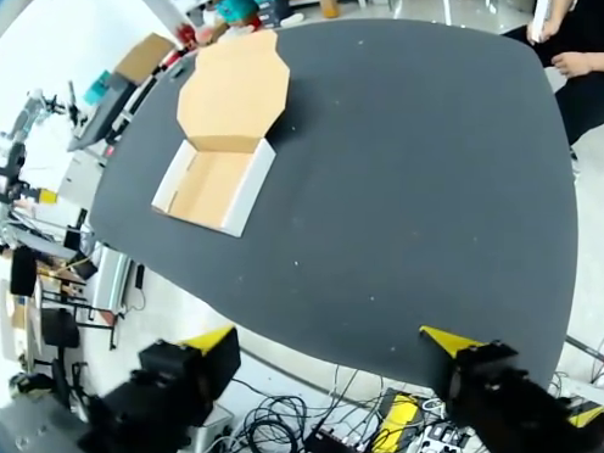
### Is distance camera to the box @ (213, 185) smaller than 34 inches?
Yes.

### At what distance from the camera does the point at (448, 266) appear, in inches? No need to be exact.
10 inches.

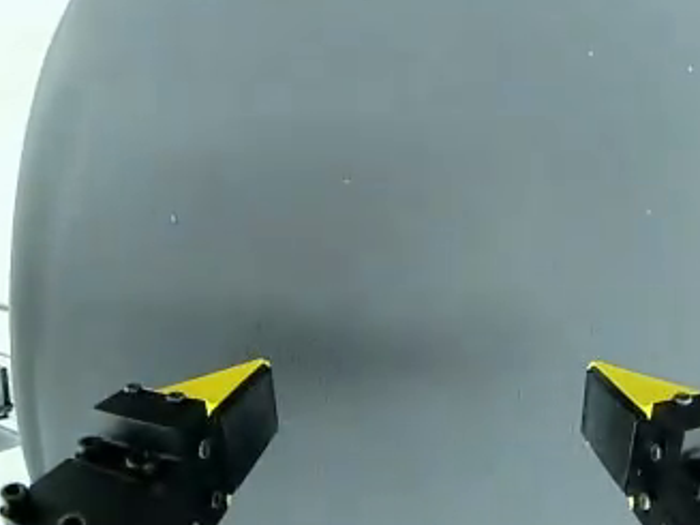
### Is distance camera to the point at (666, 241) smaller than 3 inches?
No.

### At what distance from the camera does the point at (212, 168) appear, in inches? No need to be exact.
8 inches.

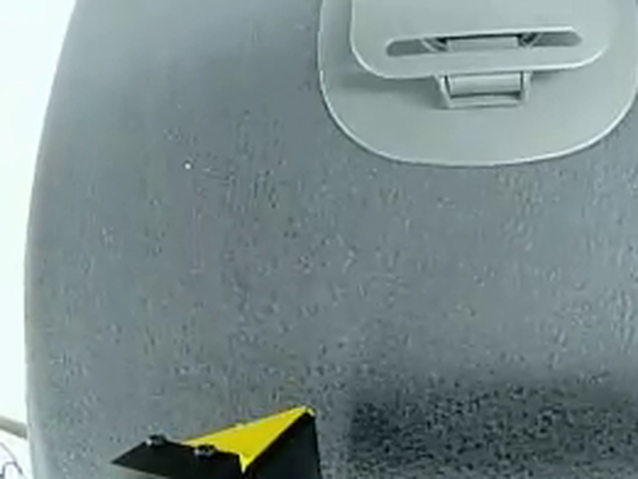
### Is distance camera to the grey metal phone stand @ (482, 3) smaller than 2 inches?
No.

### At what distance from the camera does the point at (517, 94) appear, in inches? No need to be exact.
4 inches.

